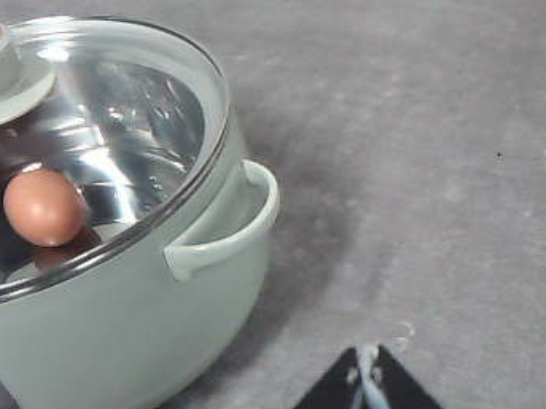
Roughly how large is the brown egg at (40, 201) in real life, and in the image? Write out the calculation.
True size ≈ 4.6 cm
Edge pixels: (26, 172), (62, 243)
Apparent size = √((62 − 26)² + (243 − 172)²) = 80 px
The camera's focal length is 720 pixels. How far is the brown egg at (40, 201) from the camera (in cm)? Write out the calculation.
Distance from the camera = focal length × true size / apparent size = 720 × 4.6 / 80 = 41.4 cm
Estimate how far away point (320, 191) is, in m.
0.539
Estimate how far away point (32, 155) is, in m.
0.457
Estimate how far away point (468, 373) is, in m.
0.420
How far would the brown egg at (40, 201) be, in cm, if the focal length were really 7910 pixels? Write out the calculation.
Distance from the camera = focal length × true size / apparent size = 7910 × 4.6 / 80 = 454.8 cm
